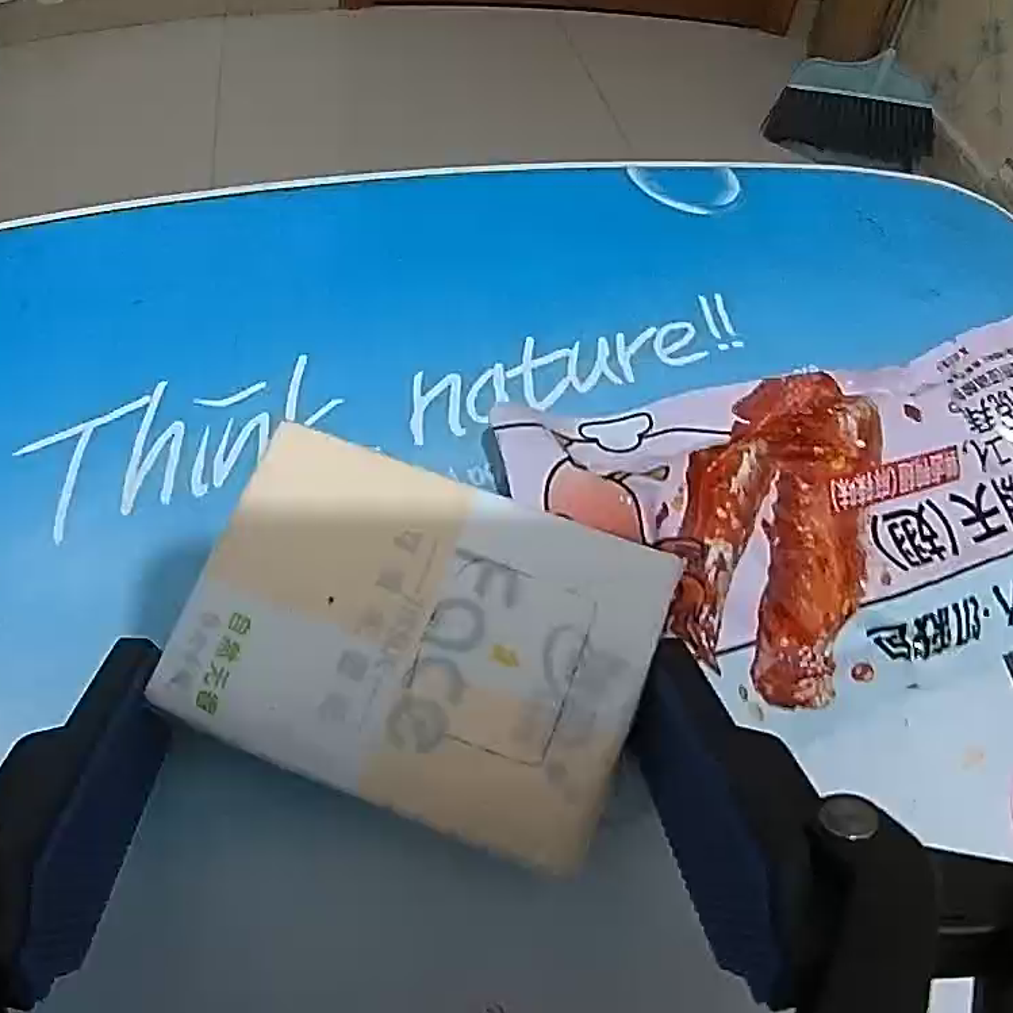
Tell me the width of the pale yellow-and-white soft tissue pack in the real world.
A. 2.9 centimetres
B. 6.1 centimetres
B. 6.1 centimetres
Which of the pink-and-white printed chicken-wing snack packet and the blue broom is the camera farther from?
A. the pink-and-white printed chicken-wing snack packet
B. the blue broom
B. the blue broom
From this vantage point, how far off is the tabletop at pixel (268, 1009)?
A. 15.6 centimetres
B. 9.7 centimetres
B. 9.7 centimetres
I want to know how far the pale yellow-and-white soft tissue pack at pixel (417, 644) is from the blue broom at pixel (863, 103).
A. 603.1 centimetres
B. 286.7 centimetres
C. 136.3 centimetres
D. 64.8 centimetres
C. 136.3 centimetres
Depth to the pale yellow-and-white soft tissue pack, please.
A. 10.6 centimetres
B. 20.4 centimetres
A. 10.6 centimetres
